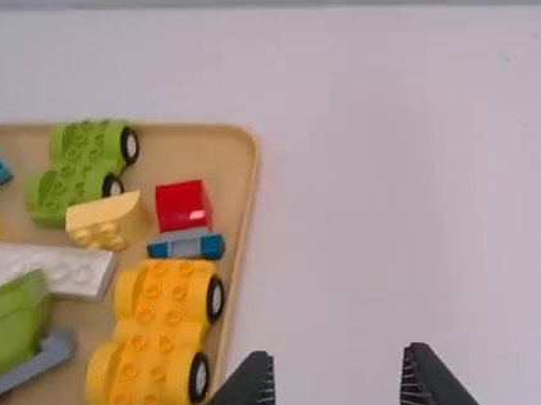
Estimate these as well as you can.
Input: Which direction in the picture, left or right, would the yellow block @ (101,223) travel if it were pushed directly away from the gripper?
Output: Left.
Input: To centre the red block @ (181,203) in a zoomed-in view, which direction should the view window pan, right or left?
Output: Left.
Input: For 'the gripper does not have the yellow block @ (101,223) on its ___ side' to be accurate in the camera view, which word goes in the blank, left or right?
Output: Right.
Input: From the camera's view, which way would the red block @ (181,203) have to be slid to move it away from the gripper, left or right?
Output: Left.
